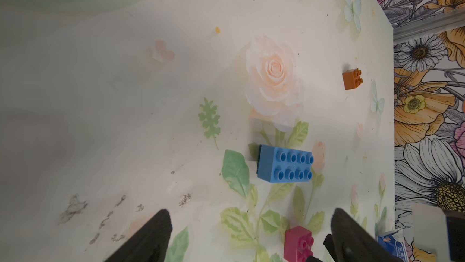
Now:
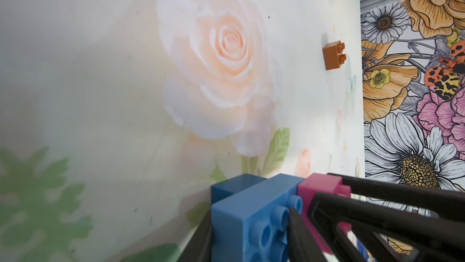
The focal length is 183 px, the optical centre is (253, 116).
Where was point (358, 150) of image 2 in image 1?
[385, 168]
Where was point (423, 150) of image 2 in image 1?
[462, 178]
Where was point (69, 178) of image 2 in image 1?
[216, 112]
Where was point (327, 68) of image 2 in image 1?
[346, 88]
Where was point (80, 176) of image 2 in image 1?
[219, 113]
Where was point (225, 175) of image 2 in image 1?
[267, 136]
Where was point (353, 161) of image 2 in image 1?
[377, 175]
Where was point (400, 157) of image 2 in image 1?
[436, 184]
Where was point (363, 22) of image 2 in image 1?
[398, 52]
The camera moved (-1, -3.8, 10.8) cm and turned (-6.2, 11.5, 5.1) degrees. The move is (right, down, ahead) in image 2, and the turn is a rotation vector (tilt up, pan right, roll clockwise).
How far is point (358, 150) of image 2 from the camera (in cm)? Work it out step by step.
In image 1: (385, 168)
Lens distortion: small
With the camera's turn undone = (385, 168) rotated by (6.2, -11.5, -5.1) degrees = (336, 134)
Shift in x = 336 - 358 = -22 px
Pixels from centre = 336 - 253 = 83 px
Depth = (focal length · move right - pixels from centre · move ahead) / shift = (183 · (-1) - 83 · 10.8) / (-22) = (-183 - 896.4) / (-22) = -1079.4 / (-22) = 49.1 cm
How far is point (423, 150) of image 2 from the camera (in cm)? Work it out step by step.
In image 1: (462, 178)
Lens distortion: small
With the camera's turn undone = (462, 178) rotated by (6.2, -11.5, -5.1) degrees = (392, 134)
Shift in x = 392 - 423 = -31 px
Pixels from centre = 392 - 253 = 139 px
Depth = (focal length · move right - pixels from centre · move ahead) / shift = (183 · (-1) - 139 · 10.8) / (-31) = (-183 - 1501.2) / (-31) = -1684.2 / (-31) = 54.3 cm
